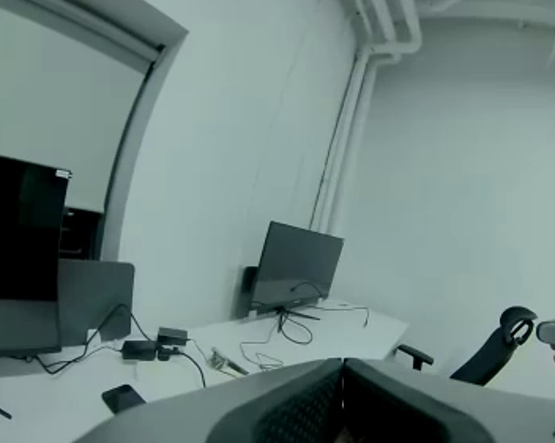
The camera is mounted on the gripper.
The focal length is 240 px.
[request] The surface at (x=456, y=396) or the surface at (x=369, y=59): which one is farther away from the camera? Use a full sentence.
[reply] Of the pair the surface at (x=456, y=396) and the surface at (x=369, y=59), the one farther out is the surface at (x=369, y=59).
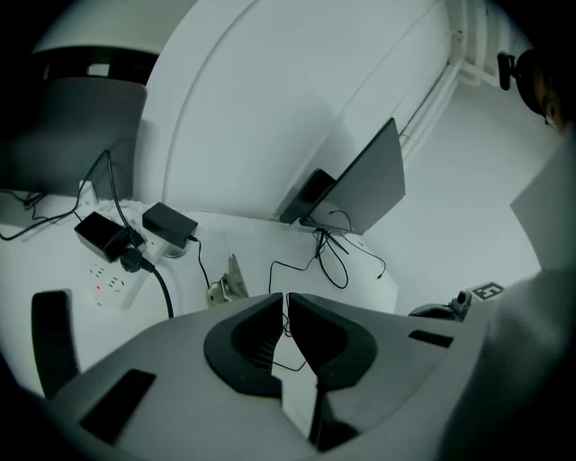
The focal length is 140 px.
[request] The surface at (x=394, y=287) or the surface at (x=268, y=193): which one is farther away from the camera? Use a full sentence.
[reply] Of the pair the surface at (x=394, y=287) and the surface at (x=268, y=193), the one farther out is the surface at (x=394, y=287).
